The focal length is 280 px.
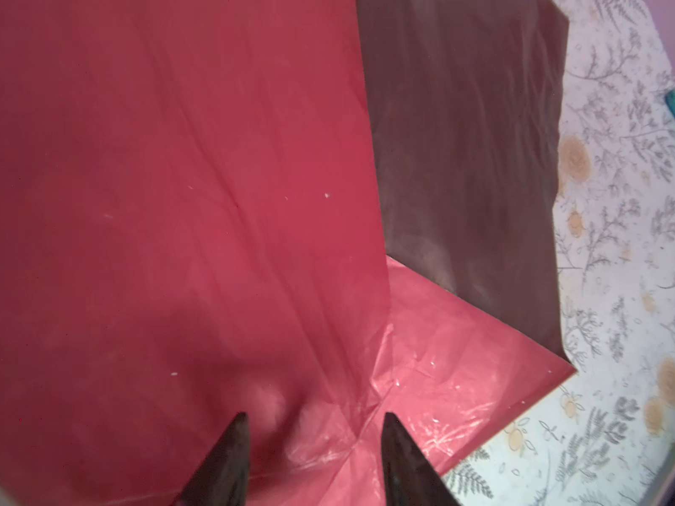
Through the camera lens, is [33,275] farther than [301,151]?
No

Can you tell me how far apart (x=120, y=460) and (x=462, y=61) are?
0.947 feet

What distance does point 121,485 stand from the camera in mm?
102

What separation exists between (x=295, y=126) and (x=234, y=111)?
0.031 metres

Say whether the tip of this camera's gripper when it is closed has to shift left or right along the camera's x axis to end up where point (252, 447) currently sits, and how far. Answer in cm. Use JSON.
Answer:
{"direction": "left", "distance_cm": 3.1}

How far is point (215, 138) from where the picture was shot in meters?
0.133

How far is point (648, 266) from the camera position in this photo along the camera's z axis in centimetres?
28.2

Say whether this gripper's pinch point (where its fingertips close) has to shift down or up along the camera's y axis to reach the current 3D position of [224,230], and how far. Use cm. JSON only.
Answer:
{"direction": "up", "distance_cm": 6.5}

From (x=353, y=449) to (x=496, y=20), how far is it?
0.303 meters

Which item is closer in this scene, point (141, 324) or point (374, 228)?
point (141, 324)

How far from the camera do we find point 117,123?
119mm

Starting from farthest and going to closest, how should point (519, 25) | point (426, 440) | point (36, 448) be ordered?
1. point (519, 25)
2. point (426, 440)
3. point (36, 448)

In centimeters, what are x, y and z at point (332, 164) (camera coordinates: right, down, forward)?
(-0.4, -4.4, 15.4)

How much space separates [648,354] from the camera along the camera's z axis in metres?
0.261

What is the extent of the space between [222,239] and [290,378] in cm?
7.0

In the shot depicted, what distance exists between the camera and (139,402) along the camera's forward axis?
0.357 ft

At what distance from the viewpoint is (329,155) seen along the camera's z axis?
0.504ft

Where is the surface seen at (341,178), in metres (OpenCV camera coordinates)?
(0.001, -0.037, 0.155)

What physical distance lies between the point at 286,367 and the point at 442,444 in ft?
0.316

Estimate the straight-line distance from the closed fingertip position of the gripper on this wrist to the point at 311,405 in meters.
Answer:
0.047

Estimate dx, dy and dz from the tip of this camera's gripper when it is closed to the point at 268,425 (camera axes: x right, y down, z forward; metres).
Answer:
(-0.025, 0.021, 0.035)

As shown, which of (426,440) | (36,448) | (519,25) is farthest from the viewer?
(519,25)

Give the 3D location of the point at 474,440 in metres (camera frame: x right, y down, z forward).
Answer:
(0.078, 0.101, 0.164)

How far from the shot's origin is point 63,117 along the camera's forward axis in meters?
0.112

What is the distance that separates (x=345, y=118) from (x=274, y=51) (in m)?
0.049

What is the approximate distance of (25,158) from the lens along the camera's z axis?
10.5 cm
